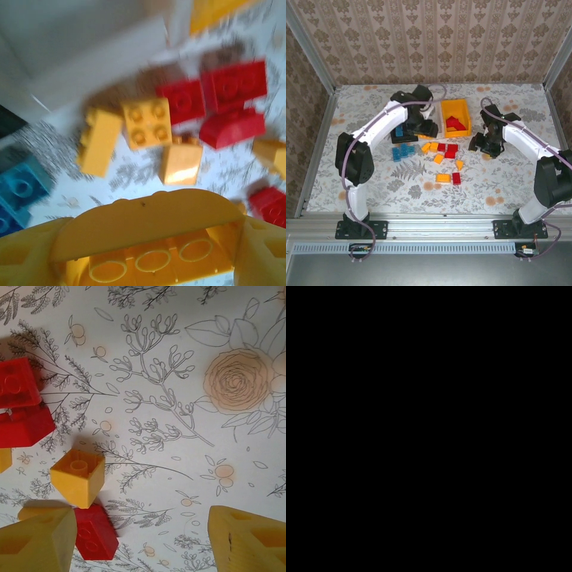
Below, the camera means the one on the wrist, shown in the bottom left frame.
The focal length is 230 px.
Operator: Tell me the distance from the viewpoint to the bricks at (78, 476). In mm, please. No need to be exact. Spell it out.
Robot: One hundred sixty-six millimetres.
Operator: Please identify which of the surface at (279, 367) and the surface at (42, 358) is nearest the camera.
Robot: The surface at (279, 367).
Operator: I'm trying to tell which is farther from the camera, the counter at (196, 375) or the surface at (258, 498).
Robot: The surface at (258, 498).
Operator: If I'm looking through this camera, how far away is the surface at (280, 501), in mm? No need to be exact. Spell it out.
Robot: One hundred sixty-eight millimetres.
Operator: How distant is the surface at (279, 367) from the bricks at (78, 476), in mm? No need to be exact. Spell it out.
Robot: One hundred forty-six millimetres.
